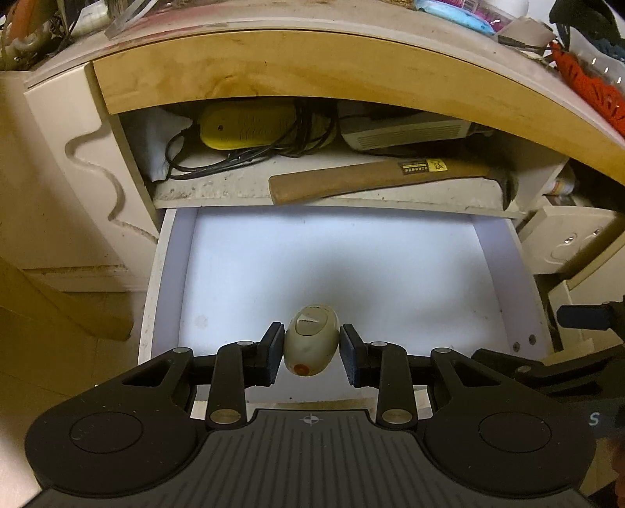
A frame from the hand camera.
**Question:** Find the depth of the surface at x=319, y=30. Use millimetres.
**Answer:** 126 mm

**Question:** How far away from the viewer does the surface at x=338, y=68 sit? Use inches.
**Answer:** 5.9 in

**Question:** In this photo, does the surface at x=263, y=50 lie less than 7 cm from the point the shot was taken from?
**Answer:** nope

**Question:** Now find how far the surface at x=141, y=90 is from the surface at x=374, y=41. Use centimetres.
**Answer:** 15.0 cm

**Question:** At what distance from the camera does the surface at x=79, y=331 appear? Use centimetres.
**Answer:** 26.0 cm

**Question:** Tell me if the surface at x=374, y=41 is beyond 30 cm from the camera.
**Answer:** nope

